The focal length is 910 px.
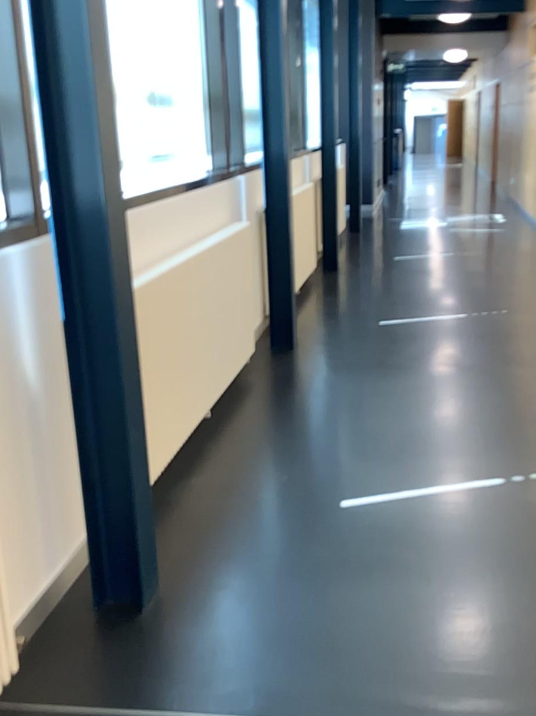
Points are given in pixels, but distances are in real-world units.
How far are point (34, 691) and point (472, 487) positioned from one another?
1.88 meters

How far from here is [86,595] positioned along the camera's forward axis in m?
2.77

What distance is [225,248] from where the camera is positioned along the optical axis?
185 inches

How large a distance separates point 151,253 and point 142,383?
0.60 meters

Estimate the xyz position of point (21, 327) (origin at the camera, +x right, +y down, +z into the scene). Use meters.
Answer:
(-0.66, -0.08, 2.50)

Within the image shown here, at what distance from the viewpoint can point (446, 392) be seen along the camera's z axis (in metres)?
4.66

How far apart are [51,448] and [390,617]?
109 cm

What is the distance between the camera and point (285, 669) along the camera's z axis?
7.79ft

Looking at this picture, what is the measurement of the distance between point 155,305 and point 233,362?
4.29 feet

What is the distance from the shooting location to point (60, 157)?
7.91ft

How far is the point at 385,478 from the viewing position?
3.65m

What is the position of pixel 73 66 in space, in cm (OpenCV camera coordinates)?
(-48, -72, 234)

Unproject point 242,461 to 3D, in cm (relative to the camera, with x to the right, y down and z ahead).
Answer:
(-11, 45, 391)

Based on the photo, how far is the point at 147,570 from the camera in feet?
8.84

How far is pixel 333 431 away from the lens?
4211 millimetres

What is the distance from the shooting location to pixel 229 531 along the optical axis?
129 inches
